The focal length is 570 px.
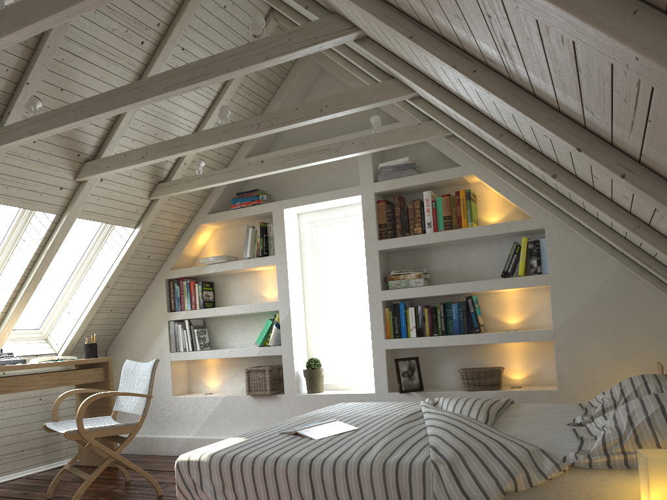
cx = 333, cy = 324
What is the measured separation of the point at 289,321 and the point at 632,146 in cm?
317

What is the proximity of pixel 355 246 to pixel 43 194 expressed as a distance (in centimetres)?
207

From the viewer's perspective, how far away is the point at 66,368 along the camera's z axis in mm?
4494

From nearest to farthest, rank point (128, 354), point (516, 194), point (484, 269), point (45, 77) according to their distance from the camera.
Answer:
point (45, 77), point (516, 194), point (484, 269), point (128, 354)

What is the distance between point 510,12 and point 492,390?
2.88m

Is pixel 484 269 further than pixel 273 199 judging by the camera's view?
No

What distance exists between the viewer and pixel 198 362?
4.69 meters

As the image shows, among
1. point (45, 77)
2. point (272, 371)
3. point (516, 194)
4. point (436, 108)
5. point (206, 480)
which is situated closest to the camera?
point (206, 480)

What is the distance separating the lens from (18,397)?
4.12 meters

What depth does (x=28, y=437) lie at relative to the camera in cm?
416

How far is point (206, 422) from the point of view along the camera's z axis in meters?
4.41

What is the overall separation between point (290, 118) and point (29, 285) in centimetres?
211

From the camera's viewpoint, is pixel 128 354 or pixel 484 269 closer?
pixel 484 269

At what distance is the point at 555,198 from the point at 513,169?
209 mm

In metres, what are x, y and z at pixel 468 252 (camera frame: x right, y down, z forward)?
(0.88, -0.46, 3.71)

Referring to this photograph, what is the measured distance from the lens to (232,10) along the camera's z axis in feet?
10.9

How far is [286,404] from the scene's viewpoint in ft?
13.4

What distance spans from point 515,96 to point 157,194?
3.16 meters

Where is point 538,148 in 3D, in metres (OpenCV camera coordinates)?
(0.61, -0.52, 1.70)

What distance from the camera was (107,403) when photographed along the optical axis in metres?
4.20

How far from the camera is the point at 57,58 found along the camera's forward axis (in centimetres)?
281

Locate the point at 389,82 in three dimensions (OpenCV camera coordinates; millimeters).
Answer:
(248, -1066, 2521)
